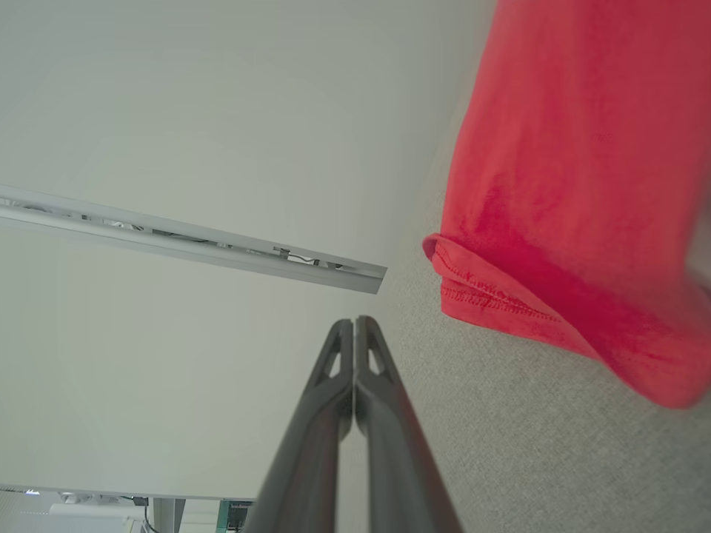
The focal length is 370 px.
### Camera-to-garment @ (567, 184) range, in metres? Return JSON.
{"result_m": 0.137}

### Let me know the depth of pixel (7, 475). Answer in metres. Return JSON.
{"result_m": 1.021}

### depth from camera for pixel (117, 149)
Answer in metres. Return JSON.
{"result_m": 0.635}

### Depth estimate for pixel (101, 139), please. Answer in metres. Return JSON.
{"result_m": 0.625}

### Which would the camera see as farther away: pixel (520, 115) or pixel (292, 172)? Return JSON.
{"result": "pixel (292, 172)"}

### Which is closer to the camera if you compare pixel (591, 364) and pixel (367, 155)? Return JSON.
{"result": "pixel (591, 364)"}

